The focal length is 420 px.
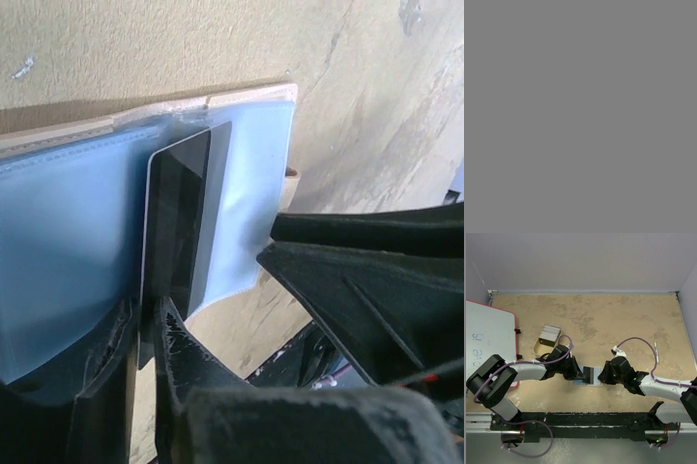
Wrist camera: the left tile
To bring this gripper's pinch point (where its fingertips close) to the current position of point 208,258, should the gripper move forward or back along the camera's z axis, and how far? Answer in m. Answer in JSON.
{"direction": "forward", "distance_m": 0.028}

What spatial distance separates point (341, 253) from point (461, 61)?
28.8 centimetres

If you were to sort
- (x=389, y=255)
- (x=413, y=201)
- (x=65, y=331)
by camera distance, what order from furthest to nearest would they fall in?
1. (x=413, y=201)
2. (x=389, y=255)
3. (x=65, y=331)

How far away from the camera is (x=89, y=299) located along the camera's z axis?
0.432 feet

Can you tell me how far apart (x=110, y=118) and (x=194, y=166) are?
3.5 cm

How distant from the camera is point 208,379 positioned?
7.7 cm

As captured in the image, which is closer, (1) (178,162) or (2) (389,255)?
(1) (178,162)

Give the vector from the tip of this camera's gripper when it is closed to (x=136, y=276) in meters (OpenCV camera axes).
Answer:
(-0.004, -0.011, 0.002)

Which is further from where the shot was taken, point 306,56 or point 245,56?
point 306,56

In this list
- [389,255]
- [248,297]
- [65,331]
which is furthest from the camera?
[248,297]

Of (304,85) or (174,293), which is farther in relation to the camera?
(304,85)

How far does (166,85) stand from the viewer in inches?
5.11

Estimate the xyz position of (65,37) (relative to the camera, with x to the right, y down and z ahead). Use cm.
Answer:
(-4.1, -4.8, 9.7)

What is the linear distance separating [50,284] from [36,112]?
4.9 cm

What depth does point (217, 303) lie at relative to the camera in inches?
8.91

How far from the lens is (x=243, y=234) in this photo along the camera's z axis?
0.624 feet

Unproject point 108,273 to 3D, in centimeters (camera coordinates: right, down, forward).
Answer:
(-4.1, 1.4, 13.4)

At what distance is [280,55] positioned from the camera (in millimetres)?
171

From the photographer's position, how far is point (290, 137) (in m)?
0.207

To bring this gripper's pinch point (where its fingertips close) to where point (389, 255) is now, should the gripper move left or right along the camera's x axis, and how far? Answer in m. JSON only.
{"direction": "right", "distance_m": 0.092}

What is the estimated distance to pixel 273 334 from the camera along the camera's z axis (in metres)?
0.320

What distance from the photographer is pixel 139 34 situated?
114 millimetres

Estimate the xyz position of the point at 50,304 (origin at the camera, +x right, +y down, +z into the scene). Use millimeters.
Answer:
(-55, 22, 119)

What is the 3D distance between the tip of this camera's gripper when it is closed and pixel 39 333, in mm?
38

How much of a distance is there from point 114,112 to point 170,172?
2.5 cm

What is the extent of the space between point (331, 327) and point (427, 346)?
0.037 metres

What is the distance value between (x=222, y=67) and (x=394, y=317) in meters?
0.122
